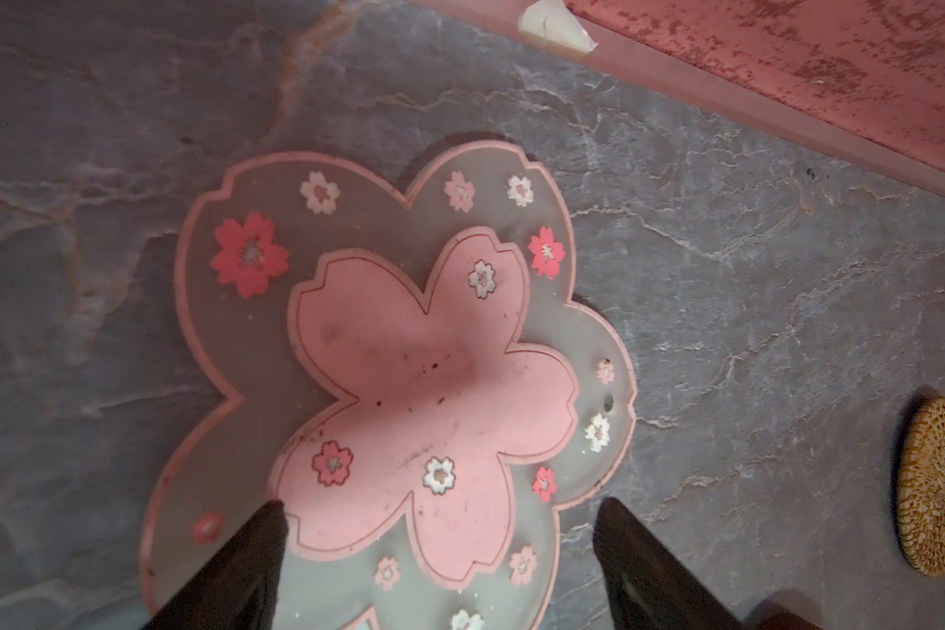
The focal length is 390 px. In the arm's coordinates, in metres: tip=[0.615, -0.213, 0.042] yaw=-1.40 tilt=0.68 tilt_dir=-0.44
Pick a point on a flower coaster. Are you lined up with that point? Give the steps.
Flower coaster: at (423, 384)
Spot straight below the gripper: (410, 487)
Offset right in the image ≈ 0.004 m
Offset up in the image ≈ 0.028 m
Image right, in the arm's axes = (cos(yaw), sin(yaw)) = (cos(-1.40), sin(-1.40)) = (0.170, -0.985)
Image up, in the arm's axes = (-sin(yaw), cos(yaw)) = (0.985, 0.170)
Move = offset right * image right + offset up * image up = 0.004 * (0.170, -0.985) + 0.028 * (0.985, 0.170) = (0.028, 0.001) m
Goal = tip + move = (0.615, -0.213) + (0.028, 0.001) = (0.643, -0.212) m
Length of the move = sqrt(0.028^2 + 0.001^2) = 0.028 m
Lined up (within 0.02 m)? 0.028 >= 0.02, so no
